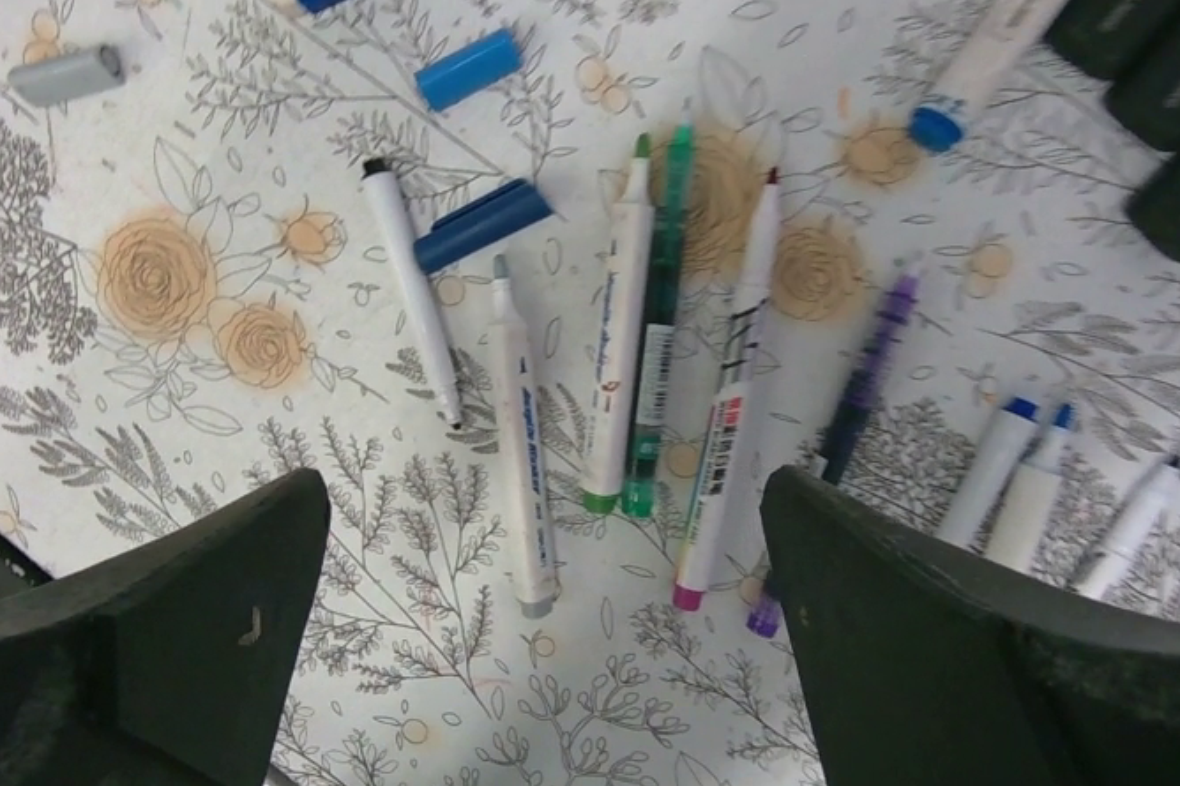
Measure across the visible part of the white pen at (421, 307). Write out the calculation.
Actual size: about 8.4 cm
Edge pixels: (372, 159), (460, 426)
Size in the image = sqrt((460 - 372)^2 + (426 - 159)^2) = 281 px
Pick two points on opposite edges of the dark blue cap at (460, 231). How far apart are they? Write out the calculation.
Actual size: about 4.1 cm
Edge pixels: (416, 254), (538, 194)
Size in the image = sqrt((538 - 416)^2 + (254 - 194)^2) = 136 px
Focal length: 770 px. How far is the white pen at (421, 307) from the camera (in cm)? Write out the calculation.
Distance from the camera = focal length * actual size / size in the image = 770 * 8.4 / 281 = 23.0 cm
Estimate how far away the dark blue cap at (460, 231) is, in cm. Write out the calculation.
Distance from the camera = focal length * actual size / size in the image = 770 * 4.1 / 136 = 23.2 cm
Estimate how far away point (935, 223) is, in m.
0.221
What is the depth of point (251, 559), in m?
0.111
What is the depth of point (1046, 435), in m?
0.220
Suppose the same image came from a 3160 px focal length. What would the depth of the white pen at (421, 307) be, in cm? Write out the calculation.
Distance from the camera = focal length * actual size / size in the image = 3160 * 8.4 / 281 = 94.5 cm
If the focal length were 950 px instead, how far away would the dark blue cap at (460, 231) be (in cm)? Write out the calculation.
Distance from the camera = focal length * actual size / size in the image = 950 * 4.1 / 136 = 28.6 cm
